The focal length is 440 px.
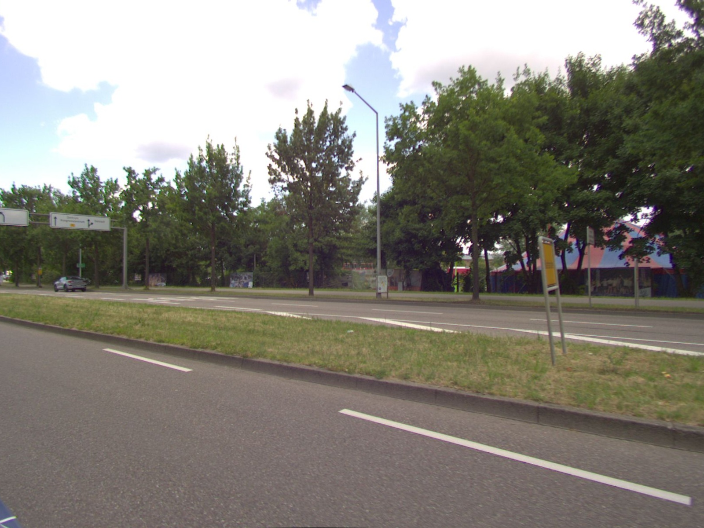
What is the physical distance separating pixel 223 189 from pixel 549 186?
20817mm

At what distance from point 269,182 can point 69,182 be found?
99.0 ft

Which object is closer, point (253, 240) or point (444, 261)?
point (444, 261)

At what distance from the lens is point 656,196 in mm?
22876

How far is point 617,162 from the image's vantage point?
2356 cm

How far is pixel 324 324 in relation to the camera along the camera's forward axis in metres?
9.16

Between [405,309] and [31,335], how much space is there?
11.1m

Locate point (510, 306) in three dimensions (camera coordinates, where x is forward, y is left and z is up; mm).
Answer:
(17326, -6039, -1559)

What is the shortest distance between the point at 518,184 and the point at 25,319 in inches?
684

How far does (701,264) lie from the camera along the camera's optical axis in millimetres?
23448

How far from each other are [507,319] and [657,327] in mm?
3262

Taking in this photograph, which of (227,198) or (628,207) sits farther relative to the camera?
(227,198)

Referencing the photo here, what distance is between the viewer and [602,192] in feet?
78.1

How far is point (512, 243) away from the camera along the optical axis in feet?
103

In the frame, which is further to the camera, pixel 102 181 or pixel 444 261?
pixel 102 181

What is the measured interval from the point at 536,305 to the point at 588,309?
1.69 metres

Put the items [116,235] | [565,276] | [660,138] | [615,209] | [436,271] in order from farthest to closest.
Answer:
[116,235], [436,271], [565,276], [615,209], [660,138]

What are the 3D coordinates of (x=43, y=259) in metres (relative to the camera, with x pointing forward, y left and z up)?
(62.78, 46.35, 0.63)

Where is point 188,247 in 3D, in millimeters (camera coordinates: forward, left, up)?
(47860, 18280, 1745)

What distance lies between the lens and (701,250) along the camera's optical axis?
2331 centimetres

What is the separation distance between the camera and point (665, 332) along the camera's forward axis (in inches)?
388

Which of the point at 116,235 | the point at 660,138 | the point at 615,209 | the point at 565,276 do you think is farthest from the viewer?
the point at 116,235

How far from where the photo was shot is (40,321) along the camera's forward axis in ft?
35.0
